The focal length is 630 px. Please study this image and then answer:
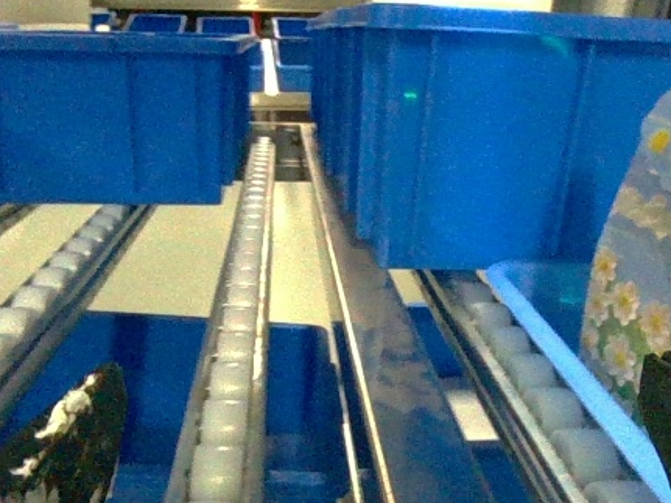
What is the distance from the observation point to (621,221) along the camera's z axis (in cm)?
32.9

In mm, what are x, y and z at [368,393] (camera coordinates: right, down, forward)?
(16, 71, 314)

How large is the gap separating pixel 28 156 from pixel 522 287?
50.4 centimetres

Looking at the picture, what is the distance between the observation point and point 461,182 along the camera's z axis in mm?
419

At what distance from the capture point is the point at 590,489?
0.247 meters

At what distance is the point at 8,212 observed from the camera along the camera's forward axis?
678mm

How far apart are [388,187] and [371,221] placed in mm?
43

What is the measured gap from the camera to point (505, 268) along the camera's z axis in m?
0.431

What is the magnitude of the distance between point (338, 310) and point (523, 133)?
169 millimetres

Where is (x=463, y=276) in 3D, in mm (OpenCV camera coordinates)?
(92, 17, 454)

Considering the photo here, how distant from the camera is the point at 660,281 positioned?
300mm

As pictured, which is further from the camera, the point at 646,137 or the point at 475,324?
the point at 475,324

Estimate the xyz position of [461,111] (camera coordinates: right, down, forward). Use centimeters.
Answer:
(8.1, -9.1, 40.0)

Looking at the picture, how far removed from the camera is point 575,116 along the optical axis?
0.408 m

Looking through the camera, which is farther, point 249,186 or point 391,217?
point 249,186

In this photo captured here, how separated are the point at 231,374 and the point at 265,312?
3.48 inches

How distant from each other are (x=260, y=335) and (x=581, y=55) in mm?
271

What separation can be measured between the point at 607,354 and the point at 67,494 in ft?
1.027

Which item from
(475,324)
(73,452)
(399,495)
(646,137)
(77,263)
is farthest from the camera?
(77,263)

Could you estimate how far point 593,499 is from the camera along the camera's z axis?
0.245 metres

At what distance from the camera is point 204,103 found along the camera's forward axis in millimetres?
634

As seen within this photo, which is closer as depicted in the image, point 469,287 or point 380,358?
point 380,358

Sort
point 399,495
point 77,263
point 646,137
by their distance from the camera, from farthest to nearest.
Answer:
point 77,263
point 646,137
point 399,495
